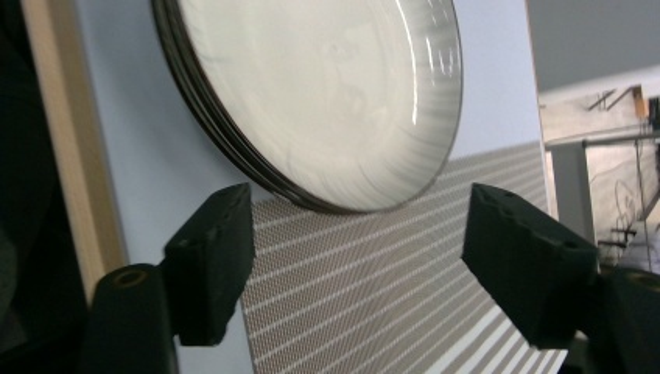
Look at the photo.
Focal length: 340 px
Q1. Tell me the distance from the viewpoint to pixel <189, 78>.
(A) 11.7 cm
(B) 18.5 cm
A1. A

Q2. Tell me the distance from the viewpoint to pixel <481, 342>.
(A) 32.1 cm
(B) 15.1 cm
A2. A

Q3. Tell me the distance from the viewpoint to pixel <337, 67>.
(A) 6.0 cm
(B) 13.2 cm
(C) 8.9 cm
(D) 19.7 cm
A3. D

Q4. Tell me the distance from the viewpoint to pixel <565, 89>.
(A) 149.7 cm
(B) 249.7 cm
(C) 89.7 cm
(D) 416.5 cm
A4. A

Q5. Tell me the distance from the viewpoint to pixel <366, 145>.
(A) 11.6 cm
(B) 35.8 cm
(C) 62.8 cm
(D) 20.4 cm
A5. D

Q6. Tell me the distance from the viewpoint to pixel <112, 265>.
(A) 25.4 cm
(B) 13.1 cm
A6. B

